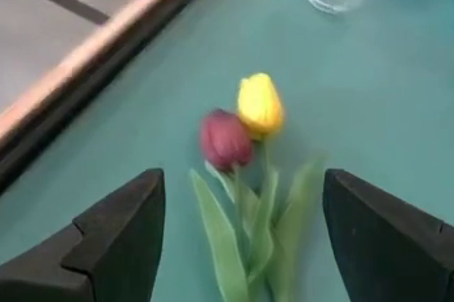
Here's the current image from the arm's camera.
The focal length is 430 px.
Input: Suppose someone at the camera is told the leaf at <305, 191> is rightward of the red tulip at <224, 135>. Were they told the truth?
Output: yes
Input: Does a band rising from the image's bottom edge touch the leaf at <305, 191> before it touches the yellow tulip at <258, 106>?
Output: yes
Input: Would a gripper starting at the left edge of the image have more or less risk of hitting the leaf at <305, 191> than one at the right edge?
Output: less
